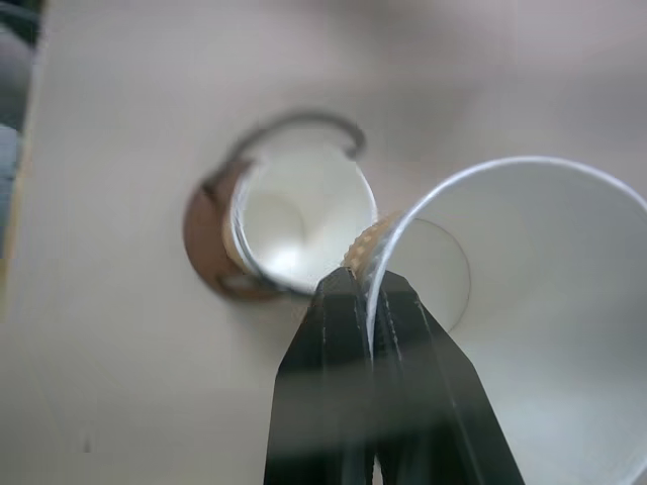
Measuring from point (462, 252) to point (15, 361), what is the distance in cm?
25.5

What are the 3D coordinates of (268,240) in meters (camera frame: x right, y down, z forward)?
(-0.035, -0.001, 0.285)

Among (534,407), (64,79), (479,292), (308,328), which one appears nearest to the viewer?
(308,328)

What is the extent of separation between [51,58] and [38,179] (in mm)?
79

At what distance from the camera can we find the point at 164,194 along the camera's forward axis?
0.265 meters

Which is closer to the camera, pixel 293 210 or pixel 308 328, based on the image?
pixel 308 328

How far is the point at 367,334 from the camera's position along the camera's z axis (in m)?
0.067

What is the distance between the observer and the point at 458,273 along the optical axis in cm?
15.1

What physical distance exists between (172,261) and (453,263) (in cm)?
18.6

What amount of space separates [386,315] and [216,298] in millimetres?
220

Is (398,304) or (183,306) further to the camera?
(183,306)

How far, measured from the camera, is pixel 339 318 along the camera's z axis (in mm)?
68

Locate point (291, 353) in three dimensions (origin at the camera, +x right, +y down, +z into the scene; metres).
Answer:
(-0.004, 0.018, 0.066)

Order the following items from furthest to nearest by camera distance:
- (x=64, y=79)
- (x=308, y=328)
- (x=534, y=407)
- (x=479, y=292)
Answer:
(x=64, y=79), (x=479, y=292), (x=534, y=407), (x=308, y=328)

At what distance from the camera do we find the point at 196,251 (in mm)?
265

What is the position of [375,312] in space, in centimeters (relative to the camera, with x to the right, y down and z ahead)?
(1.0, 1.3, 7.3)

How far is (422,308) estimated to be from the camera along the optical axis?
71 millimetres

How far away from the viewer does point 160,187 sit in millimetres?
264

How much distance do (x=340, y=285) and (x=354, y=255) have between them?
0.022 metres

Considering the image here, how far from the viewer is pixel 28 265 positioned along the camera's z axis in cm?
23.8

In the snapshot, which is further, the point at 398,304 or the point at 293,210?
the point at 293,210

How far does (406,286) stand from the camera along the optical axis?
76 millimetres
